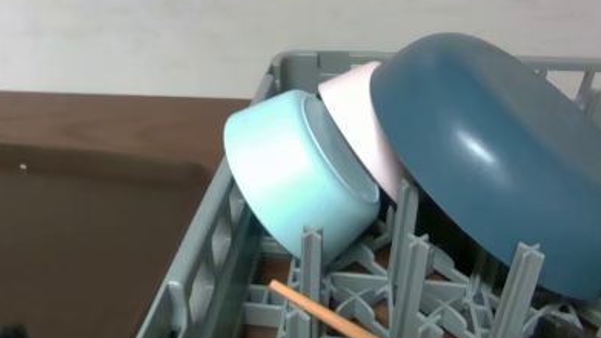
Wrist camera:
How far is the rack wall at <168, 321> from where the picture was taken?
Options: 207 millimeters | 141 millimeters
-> 207 millimeters
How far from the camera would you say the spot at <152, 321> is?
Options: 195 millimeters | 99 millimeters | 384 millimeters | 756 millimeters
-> 195 millimeters
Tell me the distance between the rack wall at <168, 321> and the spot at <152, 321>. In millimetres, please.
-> 13 millimeters
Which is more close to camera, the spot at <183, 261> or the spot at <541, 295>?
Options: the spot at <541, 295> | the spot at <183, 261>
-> the spot at <183, 261>
